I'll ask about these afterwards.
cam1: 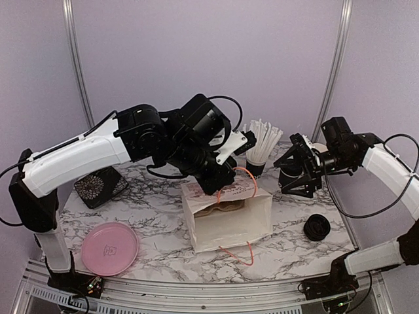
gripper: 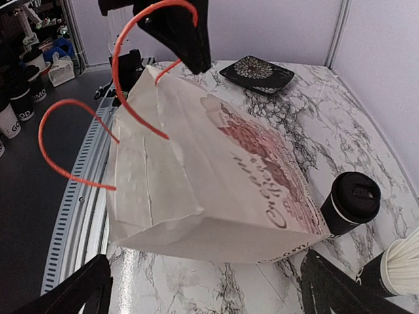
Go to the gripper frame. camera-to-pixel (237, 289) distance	12.0 in
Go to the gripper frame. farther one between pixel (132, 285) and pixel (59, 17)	Pixel (59, 17)
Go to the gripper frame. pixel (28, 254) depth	12.7 in
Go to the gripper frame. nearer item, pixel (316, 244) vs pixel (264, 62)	Pixel (316, 244)
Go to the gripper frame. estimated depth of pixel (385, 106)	20.8 in
